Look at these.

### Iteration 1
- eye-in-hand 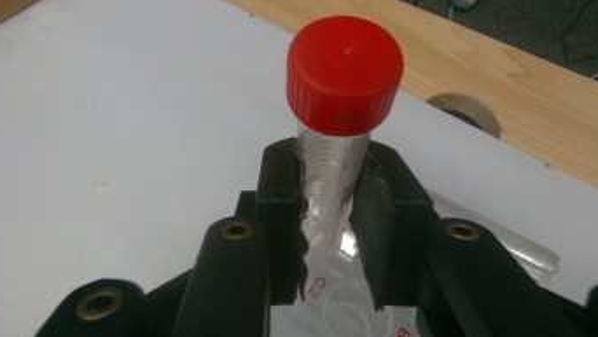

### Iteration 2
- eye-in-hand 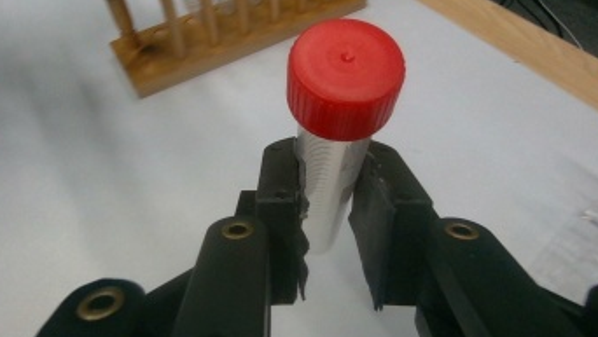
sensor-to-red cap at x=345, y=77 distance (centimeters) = 5.4
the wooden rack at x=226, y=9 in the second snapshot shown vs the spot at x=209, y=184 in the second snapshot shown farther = wooden rack at x=226, y=9 in the second snapshot shown
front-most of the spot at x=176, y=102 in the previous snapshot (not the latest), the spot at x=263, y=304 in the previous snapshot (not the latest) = spot at x=263, y=304 in the previous snapshot (not the latest)
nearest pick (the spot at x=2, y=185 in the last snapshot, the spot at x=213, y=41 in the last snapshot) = spot at x=2, y=185 in the last snapshot
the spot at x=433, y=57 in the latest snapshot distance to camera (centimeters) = 34.0
